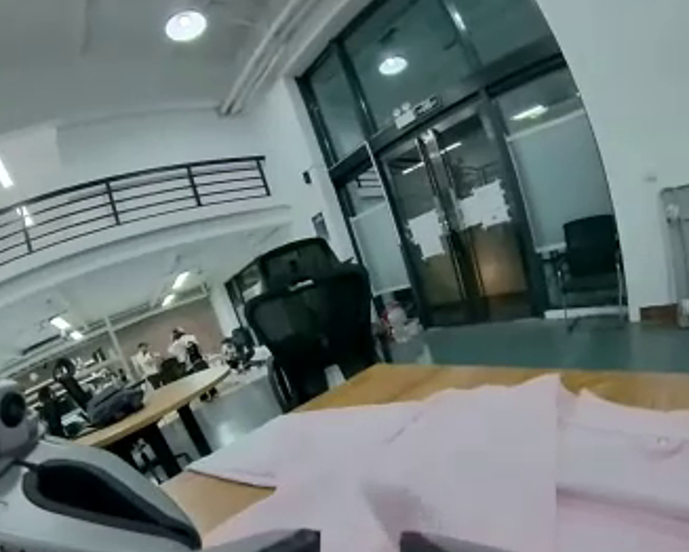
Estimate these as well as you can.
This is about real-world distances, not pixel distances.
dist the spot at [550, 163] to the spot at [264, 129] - 4.54 m
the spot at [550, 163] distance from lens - 2.96 m
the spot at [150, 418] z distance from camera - 1.00 m
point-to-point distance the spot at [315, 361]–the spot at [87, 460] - 1.19 m
